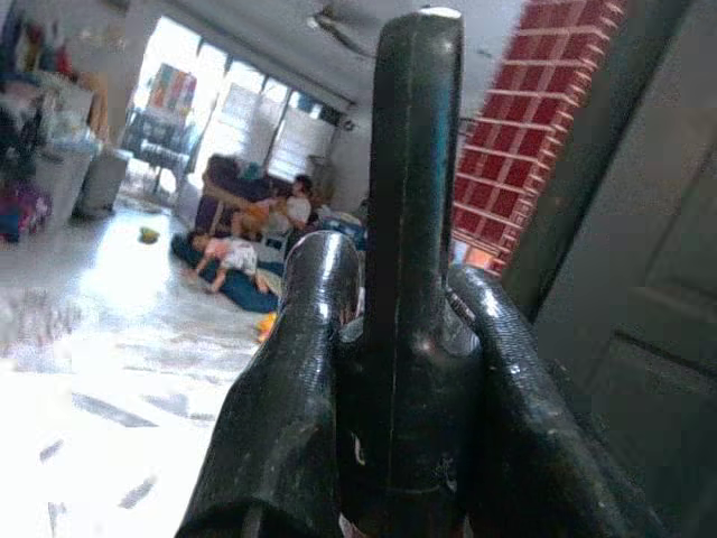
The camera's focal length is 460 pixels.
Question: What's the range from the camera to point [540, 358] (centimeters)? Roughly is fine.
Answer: 6 centimetres

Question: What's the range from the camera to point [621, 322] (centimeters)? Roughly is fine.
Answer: 70 centimetres

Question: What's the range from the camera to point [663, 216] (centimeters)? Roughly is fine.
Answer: 67 centimetres

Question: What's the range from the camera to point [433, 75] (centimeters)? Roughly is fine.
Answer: 6 centimetres

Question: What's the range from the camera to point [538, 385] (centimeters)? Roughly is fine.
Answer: 6 centimetres

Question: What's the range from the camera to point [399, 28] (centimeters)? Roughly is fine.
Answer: 6 centimetres

